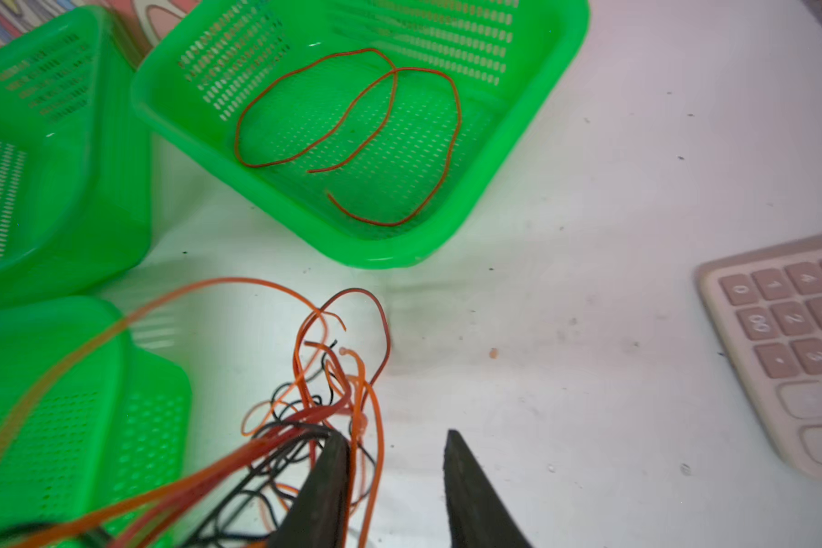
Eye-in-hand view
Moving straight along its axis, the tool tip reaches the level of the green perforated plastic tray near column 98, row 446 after 5 cm.
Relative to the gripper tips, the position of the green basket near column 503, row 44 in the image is higher.
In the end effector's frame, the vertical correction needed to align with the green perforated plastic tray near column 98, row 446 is 7 cm down.
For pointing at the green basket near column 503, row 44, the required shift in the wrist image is up.
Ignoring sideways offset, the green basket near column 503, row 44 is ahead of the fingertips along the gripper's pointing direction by 27 cm.
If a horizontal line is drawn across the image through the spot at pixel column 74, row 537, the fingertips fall above it.
